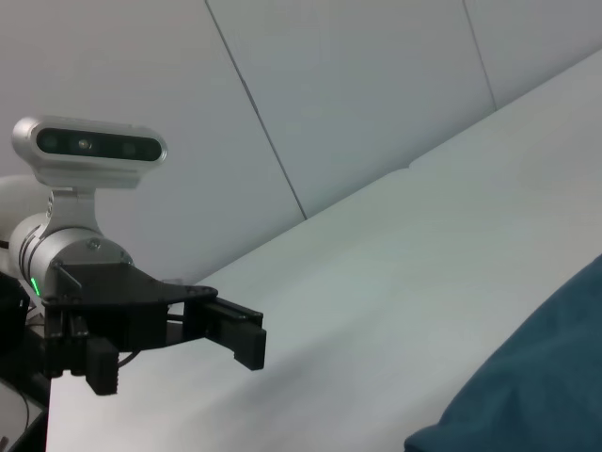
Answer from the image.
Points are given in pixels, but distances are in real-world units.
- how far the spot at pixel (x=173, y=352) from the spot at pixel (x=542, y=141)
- 54.2 cm
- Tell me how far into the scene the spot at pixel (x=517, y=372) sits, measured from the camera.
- 38.6 cm
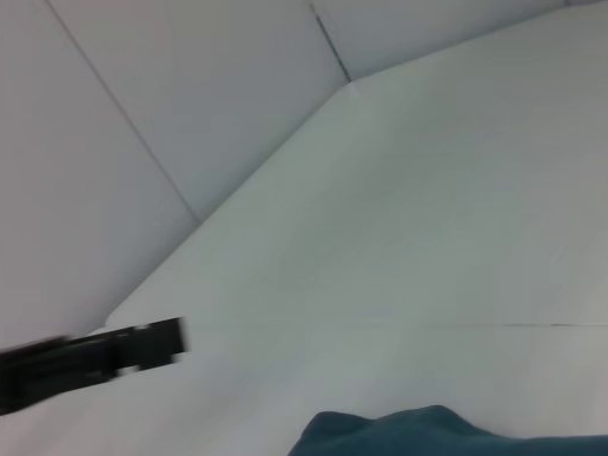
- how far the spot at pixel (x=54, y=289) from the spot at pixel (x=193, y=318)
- 23.2 cm
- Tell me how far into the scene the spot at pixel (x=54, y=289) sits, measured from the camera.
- 86.5 cm
